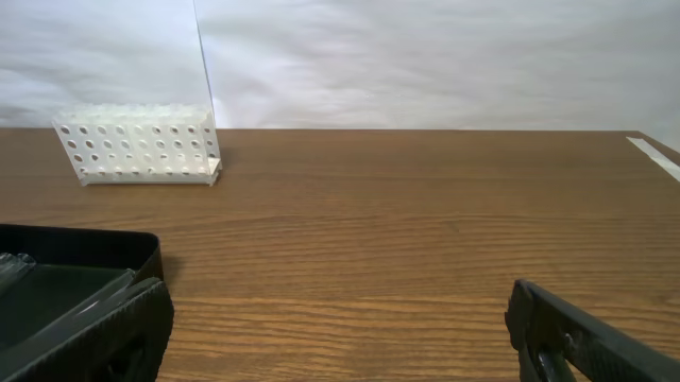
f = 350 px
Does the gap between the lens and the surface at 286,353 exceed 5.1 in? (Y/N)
Y
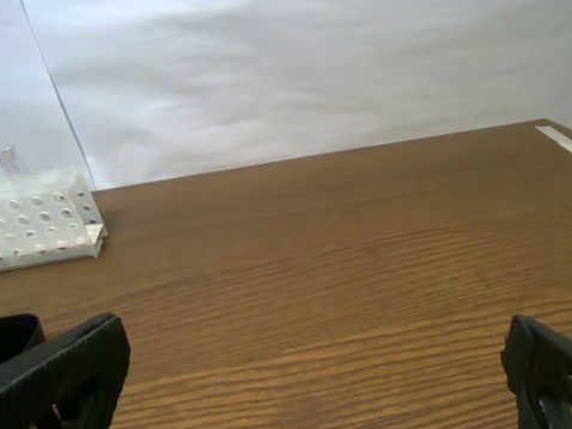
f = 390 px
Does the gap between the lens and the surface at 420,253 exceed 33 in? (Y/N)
N
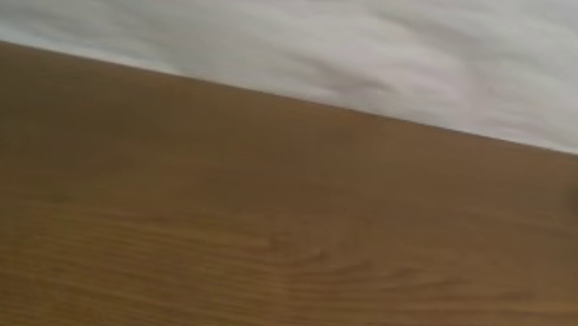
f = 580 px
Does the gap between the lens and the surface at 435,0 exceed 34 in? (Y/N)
N
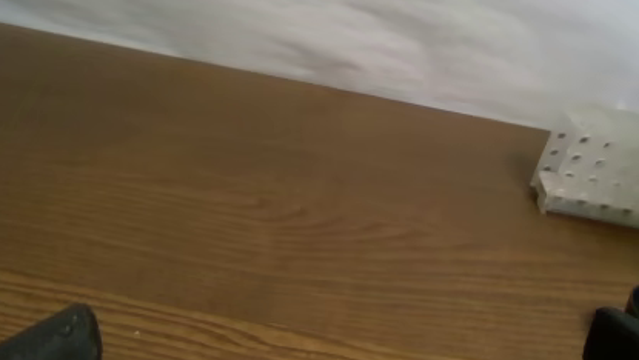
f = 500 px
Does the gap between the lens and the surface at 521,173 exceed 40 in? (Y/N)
N
